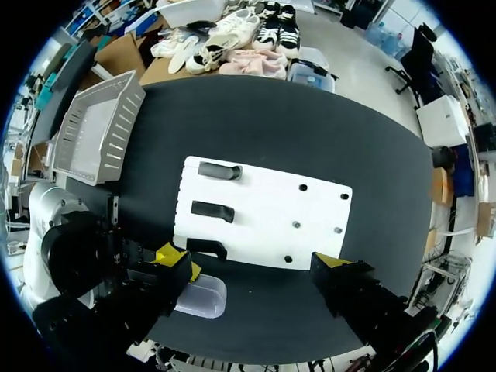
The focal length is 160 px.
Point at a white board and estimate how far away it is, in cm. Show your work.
Position in the image: (269, 203)
Endpoints: (252, 264), (270, 169)
Size in pixels = √((270 − 252)² + (264 − 169)²) = 97 px
Actual size ≈ 15.9 cm
Distance from the camera = focal length × actual size / size in pixels = 160 × 15.9 / 97 = 26.2 cm
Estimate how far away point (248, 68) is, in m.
0.437
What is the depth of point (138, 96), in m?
0.249
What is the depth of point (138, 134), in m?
0.272
